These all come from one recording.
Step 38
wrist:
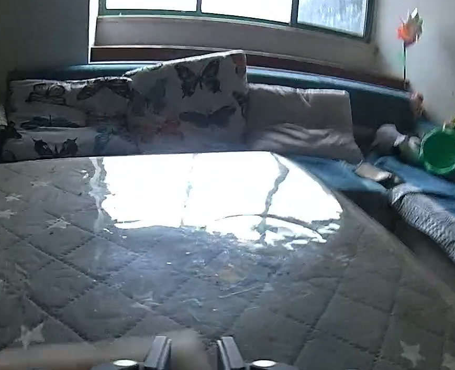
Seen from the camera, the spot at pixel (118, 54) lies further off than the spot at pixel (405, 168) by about 0.9 ft.
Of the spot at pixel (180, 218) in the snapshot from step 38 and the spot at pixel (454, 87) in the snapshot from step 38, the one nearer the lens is the spot at pixel (180, 218) in the snapshot from step 38.
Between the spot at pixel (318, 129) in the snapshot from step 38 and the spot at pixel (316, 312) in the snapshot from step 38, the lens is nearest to the spot at pixel (316, 312) in the snapshot from step 38.
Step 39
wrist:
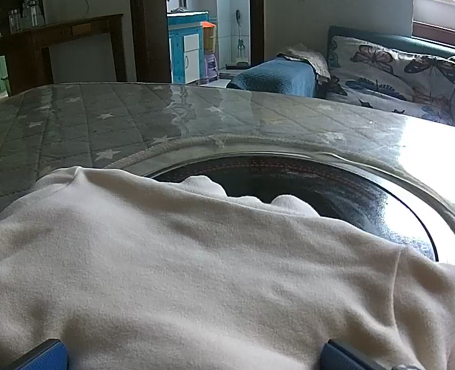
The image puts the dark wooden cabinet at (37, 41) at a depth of 6.1 ft.
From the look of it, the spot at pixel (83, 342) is 0.5 ft from the camera.
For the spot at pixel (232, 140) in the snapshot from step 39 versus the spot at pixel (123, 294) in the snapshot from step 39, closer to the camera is the spot at pixel (123, 294) in the snapshot from step 39.
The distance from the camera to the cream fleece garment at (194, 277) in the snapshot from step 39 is 0.6 ft.
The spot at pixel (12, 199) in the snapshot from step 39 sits 0.9 ft from the camera.
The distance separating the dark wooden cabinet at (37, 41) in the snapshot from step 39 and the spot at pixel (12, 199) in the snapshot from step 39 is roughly 6.4 ft.
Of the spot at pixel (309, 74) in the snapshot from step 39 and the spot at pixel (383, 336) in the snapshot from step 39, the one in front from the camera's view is the spot at pixel (383, 336) in the snapshot from step 39.
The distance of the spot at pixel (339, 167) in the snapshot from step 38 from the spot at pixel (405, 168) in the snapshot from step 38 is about 1.3 ft.
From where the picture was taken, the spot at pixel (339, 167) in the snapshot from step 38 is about 5.6 ft away.
